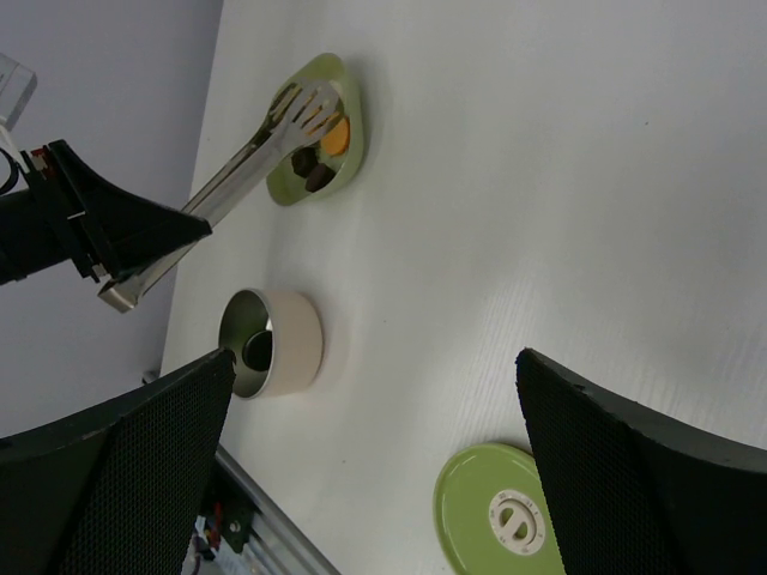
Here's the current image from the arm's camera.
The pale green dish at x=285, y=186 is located four hundred eighteen millimetres from the end effector's fingertips.
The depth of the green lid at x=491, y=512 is three hundred thirty-seven millimetres.
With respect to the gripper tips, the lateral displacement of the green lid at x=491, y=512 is eighty-two millimetres to the right.
